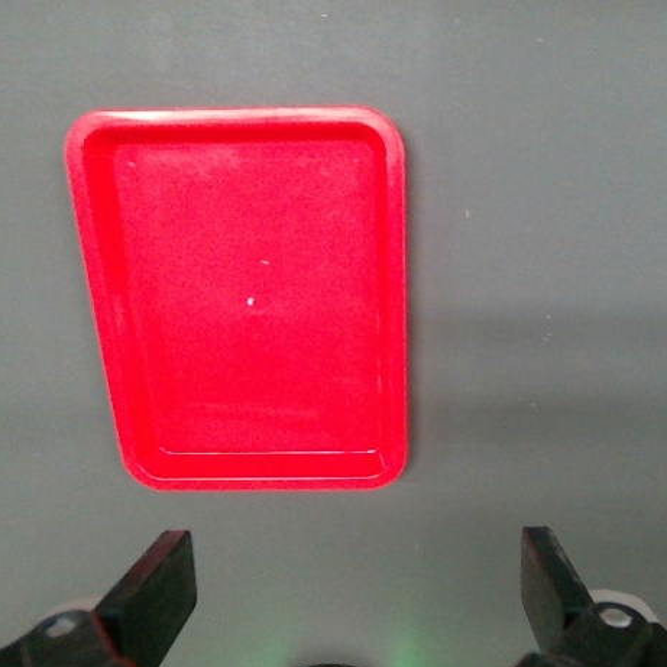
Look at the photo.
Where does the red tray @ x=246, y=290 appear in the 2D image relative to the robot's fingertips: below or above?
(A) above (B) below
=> (A)
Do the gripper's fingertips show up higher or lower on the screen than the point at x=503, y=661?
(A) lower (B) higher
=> (B)
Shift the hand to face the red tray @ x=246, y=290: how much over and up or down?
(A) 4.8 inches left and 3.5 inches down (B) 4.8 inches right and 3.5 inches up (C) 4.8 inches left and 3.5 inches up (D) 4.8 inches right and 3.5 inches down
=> (C)
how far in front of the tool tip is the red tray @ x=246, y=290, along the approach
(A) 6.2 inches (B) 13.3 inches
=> (B)
